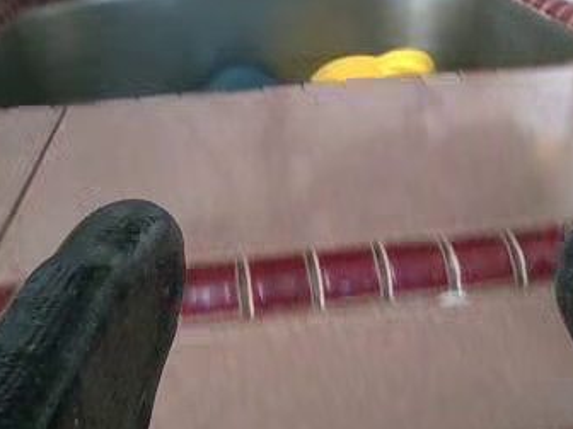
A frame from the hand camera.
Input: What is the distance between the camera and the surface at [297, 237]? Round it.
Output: Approximately 8 inches
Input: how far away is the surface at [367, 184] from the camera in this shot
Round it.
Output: Approximately 9 inches
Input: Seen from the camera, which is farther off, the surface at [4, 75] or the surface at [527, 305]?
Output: The surface at [4, 75]
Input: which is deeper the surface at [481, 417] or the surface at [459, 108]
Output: The surface at [459, 108]
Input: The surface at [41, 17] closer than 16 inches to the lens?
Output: No
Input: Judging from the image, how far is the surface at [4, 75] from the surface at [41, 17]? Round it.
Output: Approximately 4 inches
